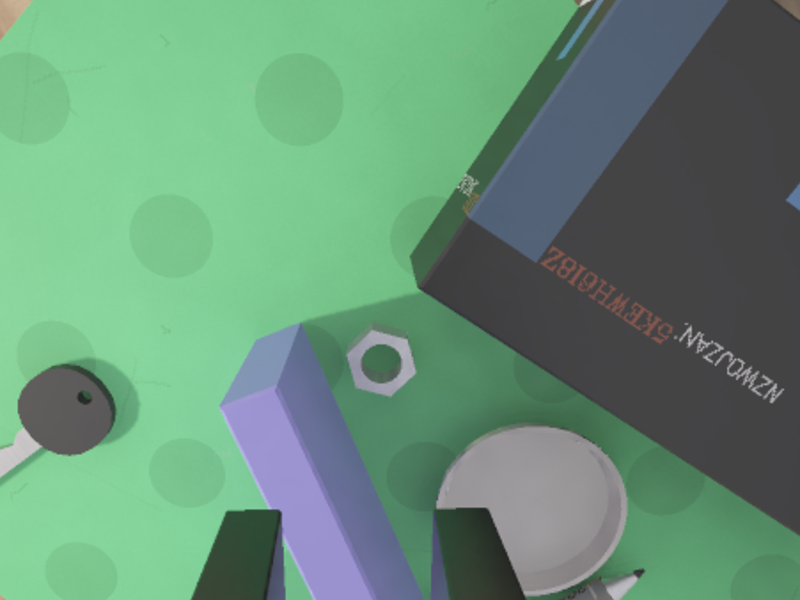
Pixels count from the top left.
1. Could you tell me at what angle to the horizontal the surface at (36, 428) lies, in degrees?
2
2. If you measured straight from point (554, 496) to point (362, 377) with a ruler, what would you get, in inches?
2.6
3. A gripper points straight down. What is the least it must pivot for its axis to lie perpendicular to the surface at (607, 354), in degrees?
0
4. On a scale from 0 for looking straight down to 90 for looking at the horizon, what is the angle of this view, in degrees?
14
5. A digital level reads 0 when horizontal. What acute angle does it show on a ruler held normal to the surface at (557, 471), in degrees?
90
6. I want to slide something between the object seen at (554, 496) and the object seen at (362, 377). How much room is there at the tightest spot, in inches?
1.0
